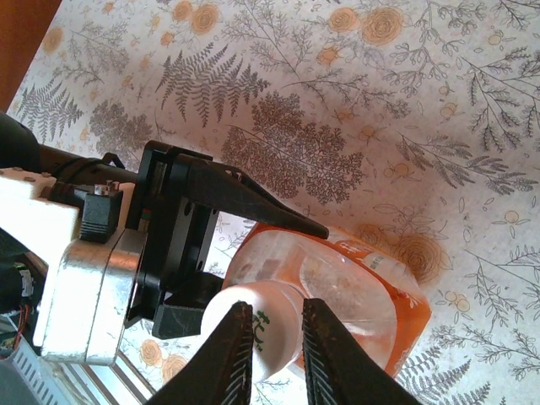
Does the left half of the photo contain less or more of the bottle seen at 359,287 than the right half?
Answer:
less
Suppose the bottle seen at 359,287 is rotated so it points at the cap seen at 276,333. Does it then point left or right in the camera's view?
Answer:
left
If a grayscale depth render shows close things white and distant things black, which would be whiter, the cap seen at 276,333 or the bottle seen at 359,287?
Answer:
the cap
